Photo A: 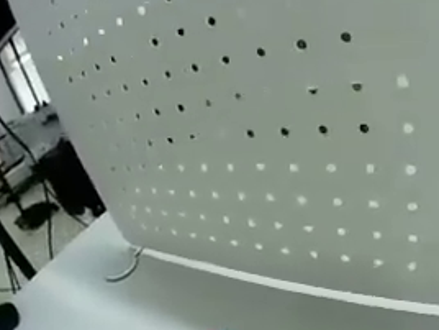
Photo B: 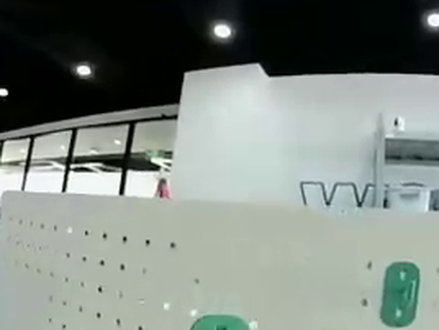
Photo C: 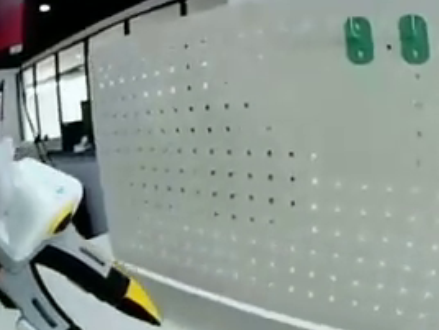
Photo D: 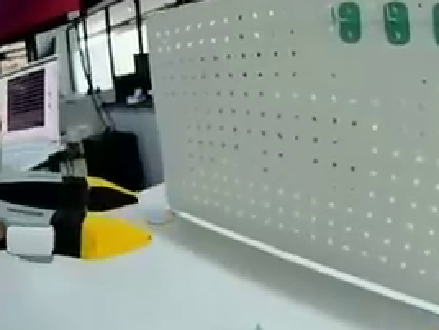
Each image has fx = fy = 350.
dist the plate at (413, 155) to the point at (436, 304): 18.1 centimeters
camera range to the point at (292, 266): 46.0 centimeters
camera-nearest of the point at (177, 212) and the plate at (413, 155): the plate at (413, 155)
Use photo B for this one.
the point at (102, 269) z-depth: 30.3 centimeters
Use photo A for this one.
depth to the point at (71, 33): 27.4 centimeters
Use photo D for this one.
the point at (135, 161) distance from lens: 272.3 centimeters
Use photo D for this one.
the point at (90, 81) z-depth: 563.9 centimeters
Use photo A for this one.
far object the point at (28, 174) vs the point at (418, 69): the point at (28, 174)
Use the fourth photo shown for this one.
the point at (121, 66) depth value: 534.2 centimeters
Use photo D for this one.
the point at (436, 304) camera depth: 32.4 centimeters
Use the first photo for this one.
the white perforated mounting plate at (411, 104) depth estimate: 15.7 centimeters
